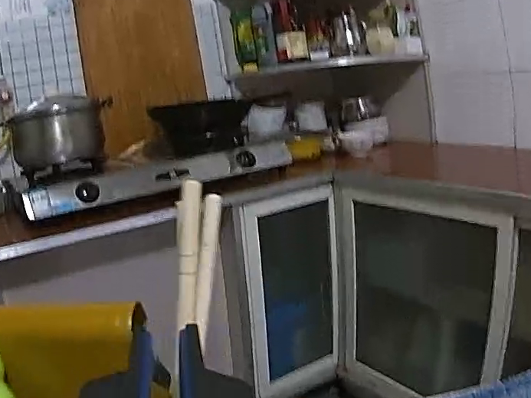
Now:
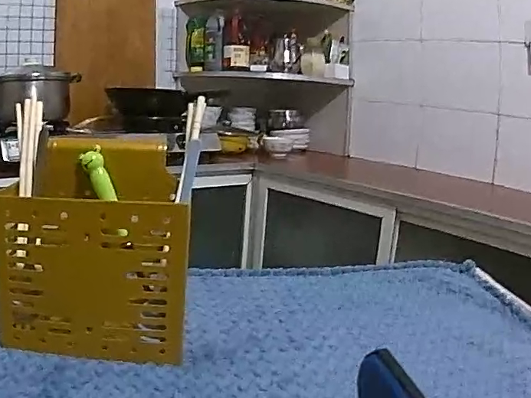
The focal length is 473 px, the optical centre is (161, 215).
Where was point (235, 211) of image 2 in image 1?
[319, 234]
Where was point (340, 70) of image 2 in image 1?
[411, 43]
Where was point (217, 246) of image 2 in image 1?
[302, 285]
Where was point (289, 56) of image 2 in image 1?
[351, 36]
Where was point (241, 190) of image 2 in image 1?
[322, 207]
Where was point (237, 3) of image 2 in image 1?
out of view
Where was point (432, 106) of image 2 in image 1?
[523, 72]
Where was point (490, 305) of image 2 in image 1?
out of view
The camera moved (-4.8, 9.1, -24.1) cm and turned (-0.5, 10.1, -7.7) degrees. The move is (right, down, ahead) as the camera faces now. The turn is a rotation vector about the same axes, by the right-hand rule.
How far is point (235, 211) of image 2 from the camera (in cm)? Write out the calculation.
Match in image 1: (319, 234)
Lens distortion: too large to triangulate
Estimated depth: about 153.6 cm
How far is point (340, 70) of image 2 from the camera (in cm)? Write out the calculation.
Match in image 1: (411, 43)
Lens distortion: too large to triangulate
Estimated depth: about 175.1 cm
